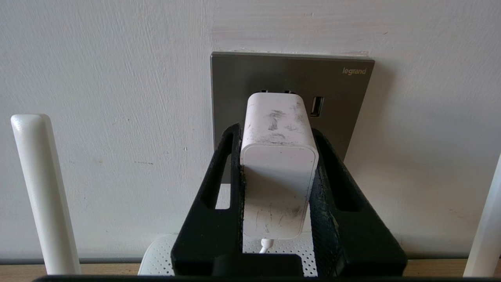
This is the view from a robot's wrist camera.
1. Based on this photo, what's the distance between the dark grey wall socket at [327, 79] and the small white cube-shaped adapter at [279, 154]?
Approximately 68mm.
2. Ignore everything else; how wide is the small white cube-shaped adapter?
29mm
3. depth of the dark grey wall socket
Its depth is about 141mm.
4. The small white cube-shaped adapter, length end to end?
I make the small white cube-shaped adapter about 69mm.
